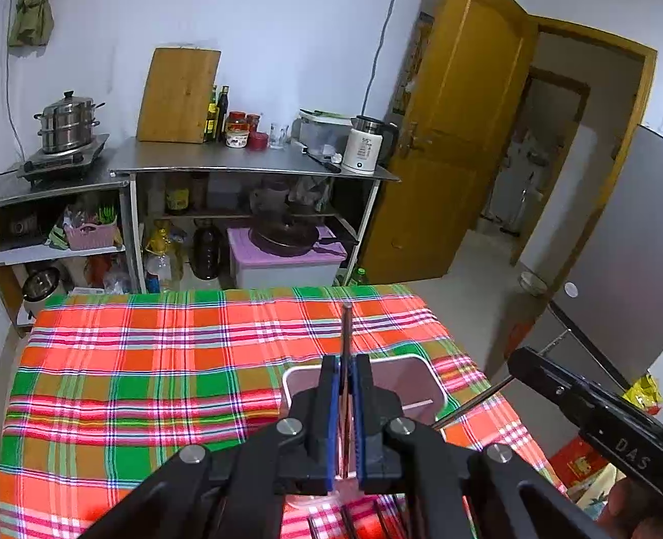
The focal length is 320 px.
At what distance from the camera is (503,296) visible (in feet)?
7.147

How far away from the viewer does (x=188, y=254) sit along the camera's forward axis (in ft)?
5.016

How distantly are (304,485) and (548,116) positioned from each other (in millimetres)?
3789

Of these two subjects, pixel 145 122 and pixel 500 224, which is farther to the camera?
pixel 500 224

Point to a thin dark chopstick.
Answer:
(347,328)

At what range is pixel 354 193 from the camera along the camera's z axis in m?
1.573

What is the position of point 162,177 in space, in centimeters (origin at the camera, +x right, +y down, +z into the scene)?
(-73.7, -40.5, 118.6)

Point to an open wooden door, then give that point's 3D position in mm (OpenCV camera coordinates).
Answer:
(455, 136), at (647, -708, 1462)

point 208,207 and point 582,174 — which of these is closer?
point 208,207

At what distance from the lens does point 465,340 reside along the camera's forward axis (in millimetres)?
1654

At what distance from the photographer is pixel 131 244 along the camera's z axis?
100.1cm

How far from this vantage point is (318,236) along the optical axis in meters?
1.459

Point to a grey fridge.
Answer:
(655, 249)

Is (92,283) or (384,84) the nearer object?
(92,283)

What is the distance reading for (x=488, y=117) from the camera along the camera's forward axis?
1.472 metres

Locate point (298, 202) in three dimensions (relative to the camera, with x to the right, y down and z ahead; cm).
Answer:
(-16.5, -33.7, 154.4)

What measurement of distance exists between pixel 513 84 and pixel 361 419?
203.5 centimetres

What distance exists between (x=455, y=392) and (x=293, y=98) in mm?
1434

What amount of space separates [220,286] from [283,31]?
1306 mm

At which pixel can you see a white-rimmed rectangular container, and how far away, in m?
(430, 374), 0.286 m

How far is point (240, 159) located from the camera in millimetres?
1121
